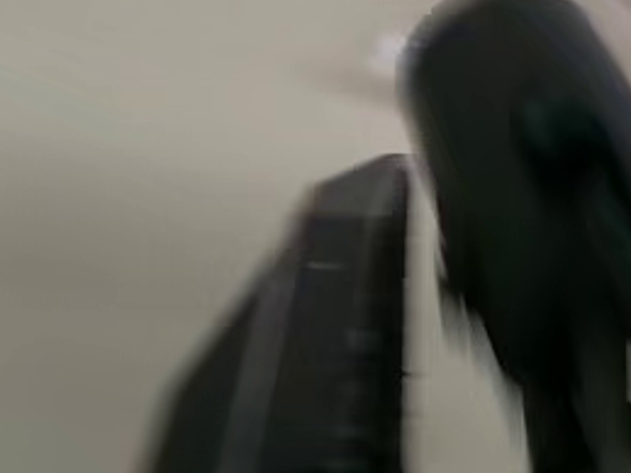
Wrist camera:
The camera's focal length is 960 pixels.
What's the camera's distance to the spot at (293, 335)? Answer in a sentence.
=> From where the picture was taken, the spot at (293, 335) is about 6.9 centimetres away.
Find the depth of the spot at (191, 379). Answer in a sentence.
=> The estimated depth of the spot at (191, 379) from the camera is 7.0 centimetres.
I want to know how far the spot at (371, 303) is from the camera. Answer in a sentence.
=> The spot at (371, 303) sits 7.0 centimetres from the camera.
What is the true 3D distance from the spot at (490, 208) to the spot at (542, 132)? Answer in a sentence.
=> The spot at (490, 208) and the spot at (542, 132) sit about 0.7 centimetres from each other.
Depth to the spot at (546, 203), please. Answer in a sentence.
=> The distance between the lens and the spot at (546, 203) is 7.4 centimetres.
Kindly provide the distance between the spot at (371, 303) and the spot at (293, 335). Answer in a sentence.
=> From the spot at (371, 303) to the spot at (293, 335) it is 0.6 centimetres.
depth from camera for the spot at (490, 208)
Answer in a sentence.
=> Relative to the camera, the spot at (490, 208) sits at a depth of 7.6 centimetres.
